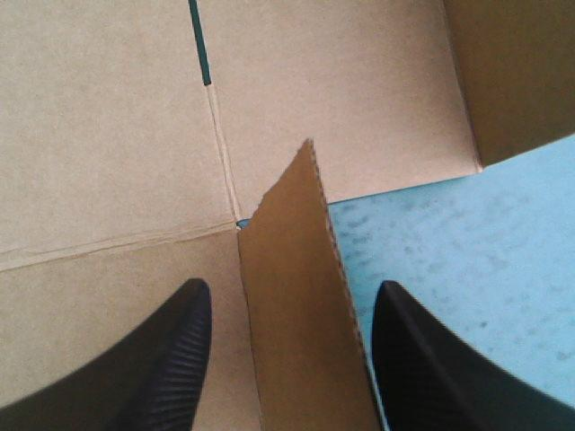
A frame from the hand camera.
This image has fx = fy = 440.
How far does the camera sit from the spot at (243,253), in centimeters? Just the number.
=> 18.3
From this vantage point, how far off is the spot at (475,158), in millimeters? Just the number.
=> 189
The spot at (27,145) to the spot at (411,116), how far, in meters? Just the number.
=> 0.167
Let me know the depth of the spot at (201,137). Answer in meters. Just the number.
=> 0.193
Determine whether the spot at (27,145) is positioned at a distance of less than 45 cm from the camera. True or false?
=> True.
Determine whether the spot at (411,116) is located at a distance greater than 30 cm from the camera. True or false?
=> False.
